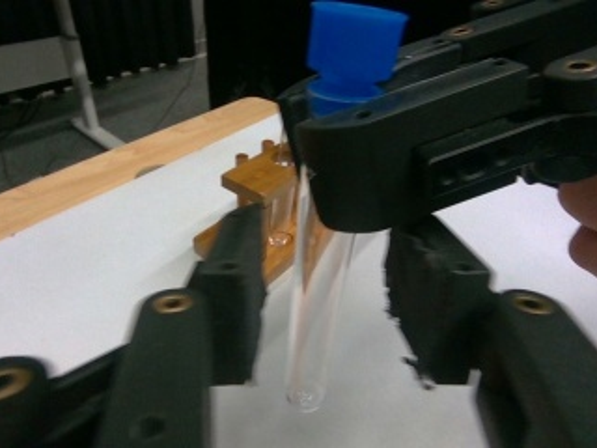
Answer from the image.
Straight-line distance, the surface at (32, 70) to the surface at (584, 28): 1.79 m.
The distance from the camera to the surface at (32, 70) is 1.45 m.
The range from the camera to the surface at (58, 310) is 0.26 m.
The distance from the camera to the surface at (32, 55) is 1.43 m.
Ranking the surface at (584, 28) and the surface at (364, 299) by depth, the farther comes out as the surface at (364, 299).
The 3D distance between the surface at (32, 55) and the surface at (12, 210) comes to 1.40 m.
